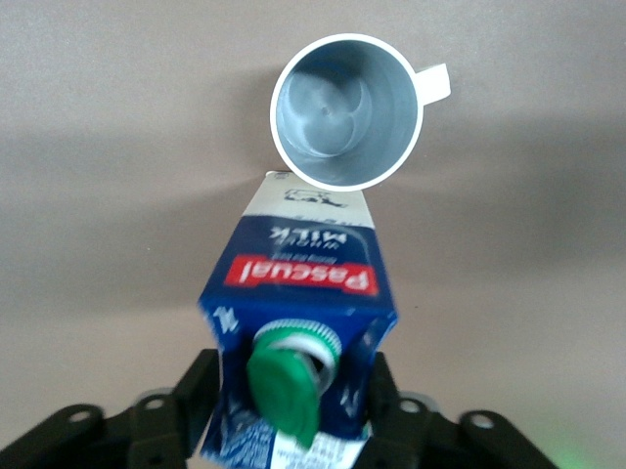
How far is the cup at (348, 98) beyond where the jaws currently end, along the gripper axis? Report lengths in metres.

0.136 metres

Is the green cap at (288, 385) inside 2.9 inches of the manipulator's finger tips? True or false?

true

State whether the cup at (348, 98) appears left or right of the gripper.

right

